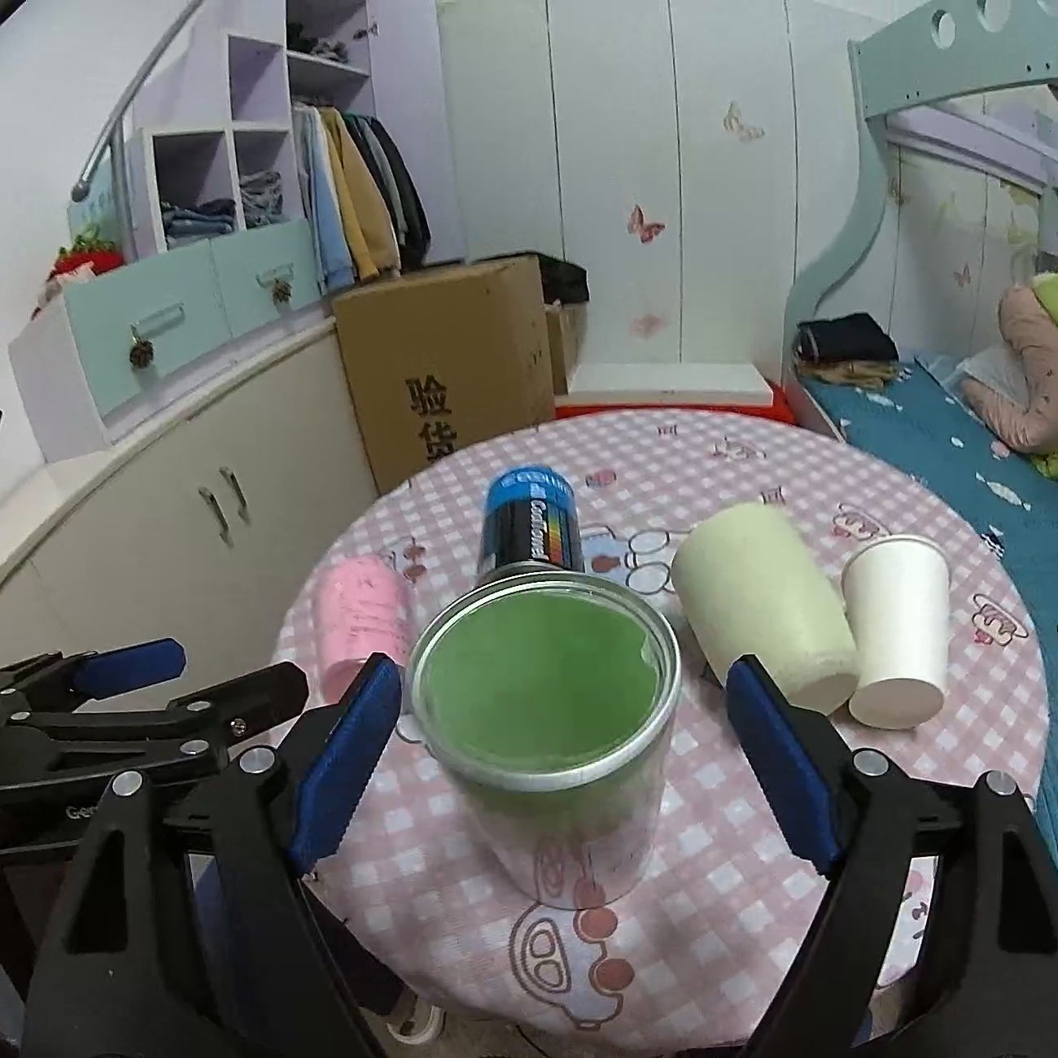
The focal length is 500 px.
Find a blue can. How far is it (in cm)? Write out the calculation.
Pixel: (530, 512)
Endpoints: (484, 527), (576, 516)
Apparent size = √((576 − 484)² + (527 − 516)²) = 93 px
True size ≈ 5.7 cm
Depth = focal length × true size ÷ apparent size = 500 × 5.7 ÷ 93 = 30.6 cm
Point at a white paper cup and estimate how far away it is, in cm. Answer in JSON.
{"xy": [896, 578], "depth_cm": 21.9}
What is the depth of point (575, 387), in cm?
151.8
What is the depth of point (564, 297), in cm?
141.6
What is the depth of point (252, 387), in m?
0.827
